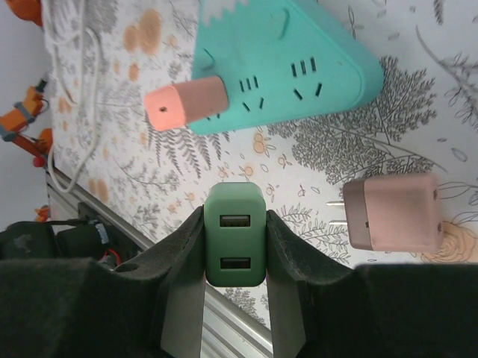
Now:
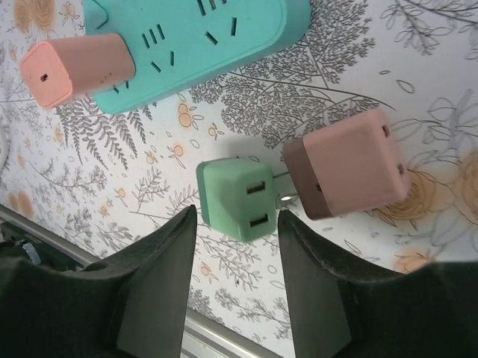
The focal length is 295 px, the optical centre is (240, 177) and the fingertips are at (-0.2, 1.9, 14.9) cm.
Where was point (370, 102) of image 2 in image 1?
[425, 162]
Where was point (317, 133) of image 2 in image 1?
[377, 182]
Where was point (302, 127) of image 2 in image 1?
[362, 171]
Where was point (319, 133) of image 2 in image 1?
[378, 183]
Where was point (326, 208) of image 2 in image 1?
[369, 242]
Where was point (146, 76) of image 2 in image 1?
[236, 112]
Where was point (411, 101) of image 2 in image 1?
[463, 168]
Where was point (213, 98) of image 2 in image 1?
[287, 134]
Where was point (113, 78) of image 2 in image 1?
[211, 112]
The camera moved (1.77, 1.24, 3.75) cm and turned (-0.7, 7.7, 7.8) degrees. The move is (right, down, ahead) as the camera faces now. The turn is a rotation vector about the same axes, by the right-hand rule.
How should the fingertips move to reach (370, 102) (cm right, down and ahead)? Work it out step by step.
Same point in image 1: (425, 162)
Lens distortion: small
With the camera's turn undone = (425, 162) rotated by (0.7, -7.7, -7.8) degrees = (370, 139)
Shift in y = 139 - 102 = 37 px
Pixels from centre = 139 - 177 = -38 px
Depth = (focal length · move down - pixels from centre · move ahead) / shift = (295 · 1.24 - (-38) · 3.75) / 37 = (365.8 - (-142.5)) / 37 = 508.3 / 37 = 13.7 cm
Right of the camera = (x - centre x) · depth / focal length = (370 - 240) · 13.7 / 295 = 6.0 cm
Down from the camera = (y - centre y) · depth / focal length = (102 - 177) · 13.7 / 295 = -3.5 cm
From the fingertips = (right, down, depth) - fingertips = (6.0, -3.5, 13.7) - (-0.2, 1.9, 14.9) = (6.2, -5.4, -1.2) cm
Would the fingertips close on that exact spot? no
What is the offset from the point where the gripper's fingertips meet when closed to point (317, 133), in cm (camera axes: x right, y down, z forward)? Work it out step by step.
Same point in image 1: (377, 182)
Lens distortion: small
With the camera's turn undone = (377, 182) rotated by (0.7, -7.7, -7.8) degrees = (331, 163)
Shift in y = 163 - 133 = 30 px
Pixels from centre = 163 - 177 = -14 px
Depth = (focal length · move down - pixels from centre · move ahead) / shift = (295 · 1.24 - (-14) · 3.75) / 30 = (365.8 - (-52.5)) / 30 = 418.3 / 30 = 13.9 cm
Right of the camera = (x - centre x) · depth / focal length = (317 - 240) · 13.9 / 295 = 3.6 cm
Down from the camera = (y - centre y) · depth / focal length = (133 - 177) · 13.9 / 295 = -2.1 cm
From the fingertips = (right, down, depth) - fingertips = (3.6, -2.1, 13.9) - (-0.2, 1.9, 14.9) = (3.8, -4.0, -1.0) cm
Would the fingertips close on that exact spot? no
